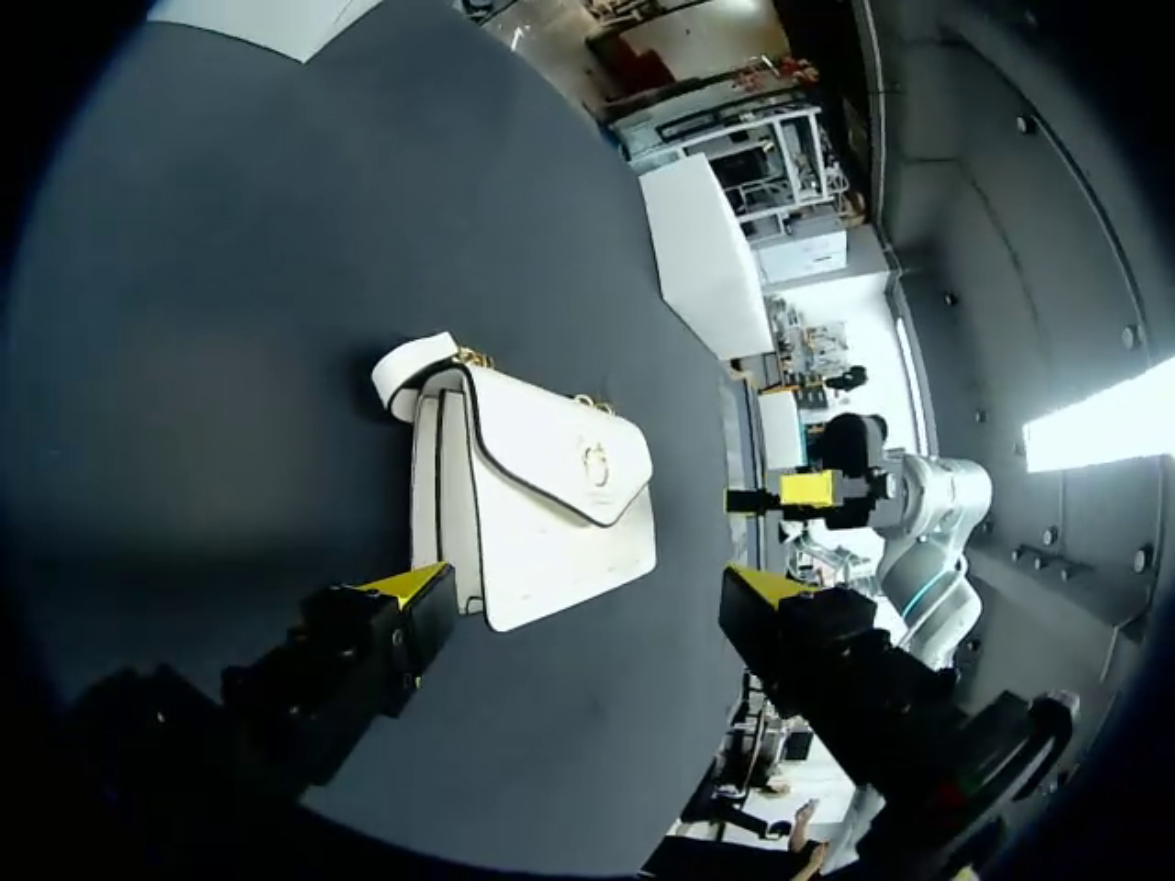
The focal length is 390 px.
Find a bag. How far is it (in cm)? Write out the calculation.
Location: (542, 498)
Opposite edges: (502, 373), (552, 614)
Size in pixels = sqrt((552 - 502)^2 + (614 - 373)^2) = 246 px
Real size ≈ 13.3 cm
Distance = focal length * real size / size in pixels = 390 * 13.3 / 246 = 21.1 cm
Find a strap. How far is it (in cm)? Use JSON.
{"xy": [408, 368], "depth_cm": 17.1}
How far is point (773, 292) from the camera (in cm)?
492.9
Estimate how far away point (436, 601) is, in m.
0.091
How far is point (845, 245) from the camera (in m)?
3.955
